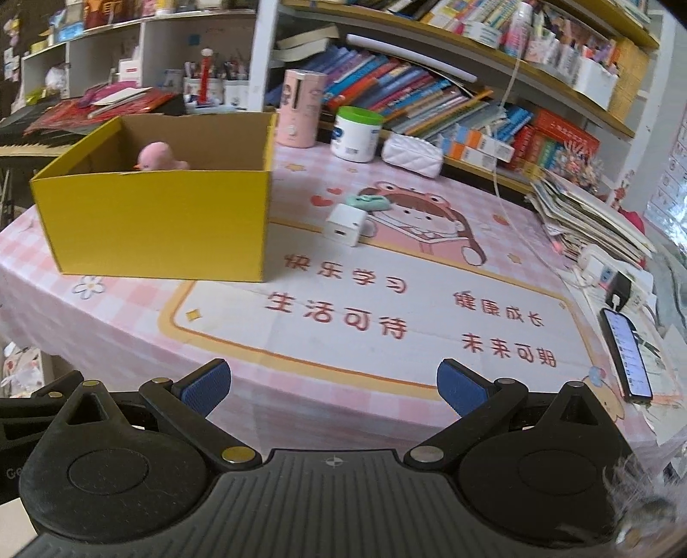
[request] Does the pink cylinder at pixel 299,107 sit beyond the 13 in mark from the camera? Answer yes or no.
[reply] yes
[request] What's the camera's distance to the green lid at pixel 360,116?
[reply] 0.542 m
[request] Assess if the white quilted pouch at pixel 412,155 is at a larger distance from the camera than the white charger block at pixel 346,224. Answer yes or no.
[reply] yes
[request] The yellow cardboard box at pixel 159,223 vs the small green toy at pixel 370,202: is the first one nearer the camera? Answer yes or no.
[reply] yes
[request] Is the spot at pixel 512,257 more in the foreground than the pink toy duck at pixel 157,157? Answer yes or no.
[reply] no
